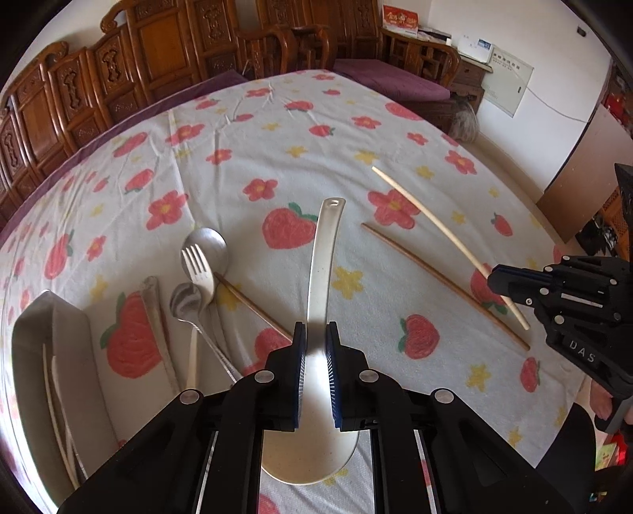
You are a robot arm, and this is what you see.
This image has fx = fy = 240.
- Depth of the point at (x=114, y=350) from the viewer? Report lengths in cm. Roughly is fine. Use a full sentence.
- The depth of the point at (x=114, y=350) is 15 cm.
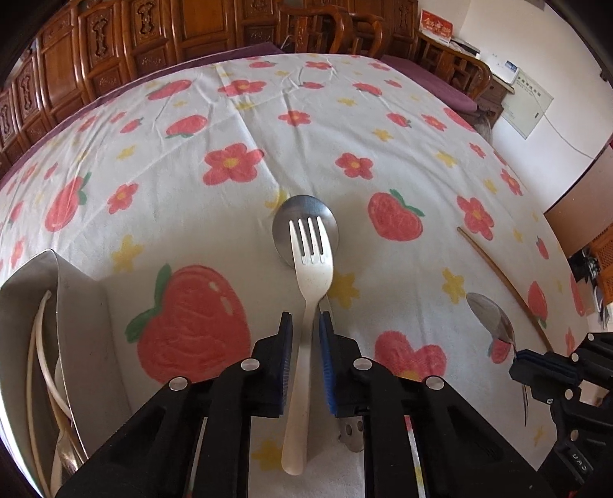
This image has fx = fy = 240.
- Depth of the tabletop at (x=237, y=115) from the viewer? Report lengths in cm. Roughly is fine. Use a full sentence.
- The depth of the tabletop at (x=237, y=115) is 22 cm.
